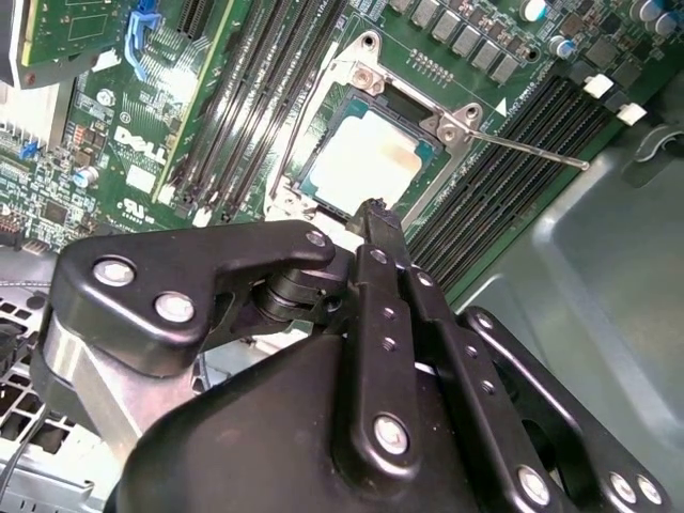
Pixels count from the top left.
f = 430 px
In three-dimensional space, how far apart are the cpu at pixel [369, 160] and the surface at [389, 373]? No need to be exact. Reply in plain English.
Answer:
0.14 meters
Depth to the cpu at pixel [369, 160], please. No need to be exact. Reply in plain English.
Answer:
I'd say 0.20 meters.
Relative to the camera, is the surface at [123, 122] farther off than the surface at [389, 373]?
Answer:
Yep
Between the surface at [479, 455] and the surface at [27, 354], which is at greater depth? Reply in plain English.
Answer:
It's the surface at [27, 354].
